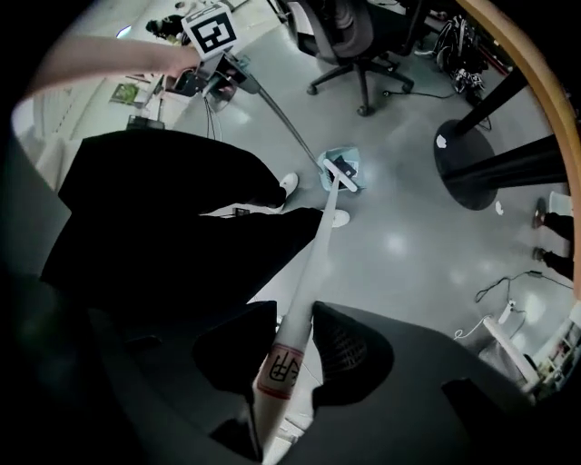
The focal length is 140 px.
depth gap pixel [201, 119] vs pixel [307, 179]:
325 millimetres.
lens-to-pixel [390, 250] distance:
708 millimetres.
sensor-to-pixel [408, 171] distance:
606 millimetres.
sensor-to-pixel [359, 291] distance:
814 millimetres.
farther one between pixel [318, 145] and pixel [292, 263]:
Pixel [292, 263].
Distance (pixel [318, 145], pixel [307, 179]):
232 millimetres.
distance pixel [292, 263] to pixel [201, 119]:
1932 millimetres.
